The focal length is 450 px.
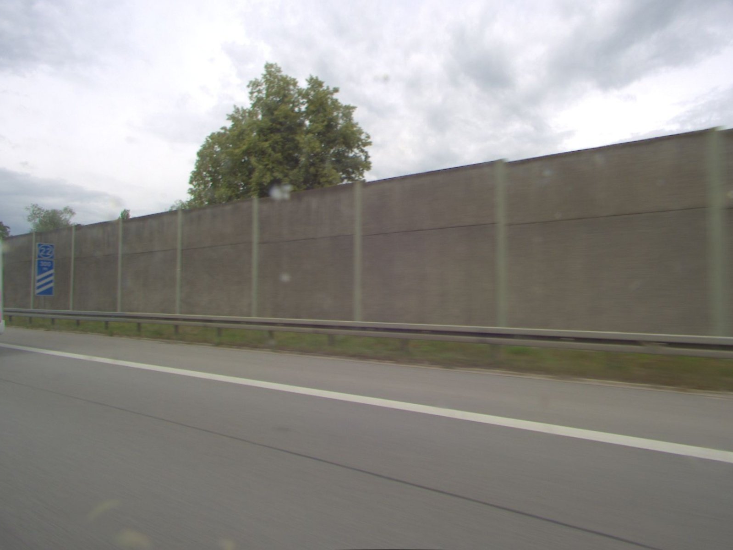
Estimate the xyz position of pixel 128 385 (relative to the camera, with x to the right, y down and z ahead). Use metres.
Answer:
(-3.66, 1.63, 7.10)

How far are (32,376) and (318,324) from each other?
5234mm

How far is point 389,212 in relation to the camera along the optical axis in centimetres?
1178

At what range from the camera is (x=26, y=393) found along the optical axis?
657cm

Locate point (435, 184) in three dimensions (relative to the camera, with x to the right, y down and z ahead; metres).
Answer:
(1.72, -2.14, 11.09)

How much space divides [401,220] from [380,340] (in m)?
3.01

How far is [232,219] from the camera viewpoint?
15.3 metres

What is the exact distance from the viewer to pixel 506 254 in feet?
32.7

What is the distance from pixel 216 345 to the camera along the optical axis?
12215mm

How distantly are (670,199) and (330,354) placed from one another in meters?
7.51

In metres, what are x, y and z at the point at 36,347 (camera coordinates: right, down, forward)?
(-8.26, 1.76, 11.71)

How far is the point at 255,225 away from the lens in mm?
14638

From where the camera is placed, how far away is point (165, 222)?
17.5m

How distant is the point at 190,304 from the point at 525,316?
1174 centimetres

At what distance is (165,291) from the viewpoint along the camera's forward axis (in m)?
17.3

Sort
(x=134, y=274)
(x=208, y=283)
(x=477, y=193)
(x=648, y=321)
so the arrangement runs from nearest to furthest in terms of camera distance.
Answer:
(x=648, y=321)
(x=477, y=193)
(x=208, y=283)
(x=134, y=274)

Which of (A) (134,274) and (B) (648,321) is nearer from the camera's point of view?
(B) (648,321)

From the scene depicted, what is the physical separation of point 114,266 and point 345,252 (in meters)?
12.1

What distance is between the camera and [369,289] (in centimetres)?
1202

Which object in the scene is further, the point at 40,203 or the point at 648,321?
the point at 40,203

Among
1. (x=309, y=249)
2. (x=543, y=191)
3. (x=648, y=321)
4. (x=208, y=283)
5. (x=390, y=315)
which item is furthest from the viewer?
(x=208, y=283)

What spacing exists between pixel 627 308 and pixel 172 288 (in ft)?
48.9

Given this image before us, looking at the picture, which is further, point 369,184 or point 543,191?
point 369,184
